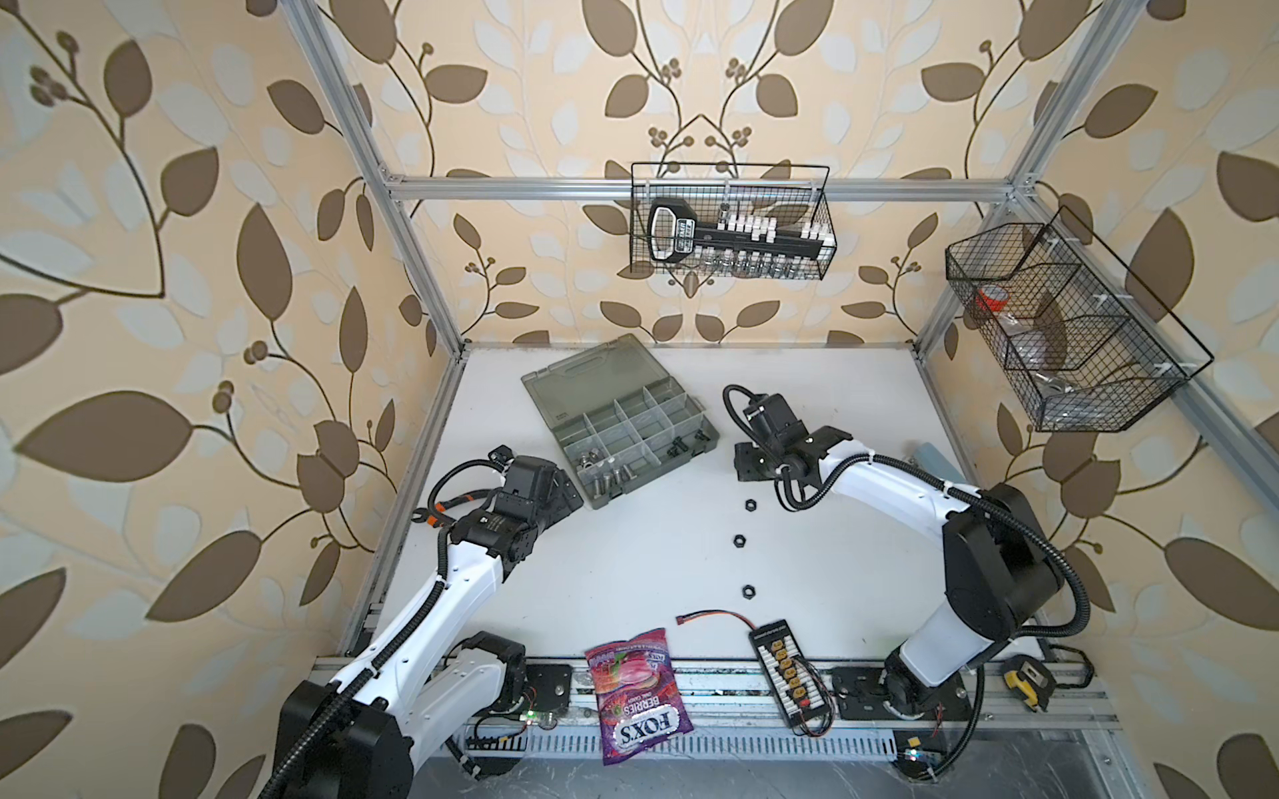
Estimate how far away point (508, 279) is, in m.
1.116
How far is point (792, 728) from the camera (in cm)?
70.5
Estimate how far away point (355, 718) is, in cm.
42.4
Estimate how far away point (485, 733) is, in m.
0.744
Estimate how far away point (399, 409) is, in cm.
101.4
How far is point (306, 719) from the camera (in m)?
0.396
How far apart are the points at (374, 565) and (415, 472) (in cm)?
20.4
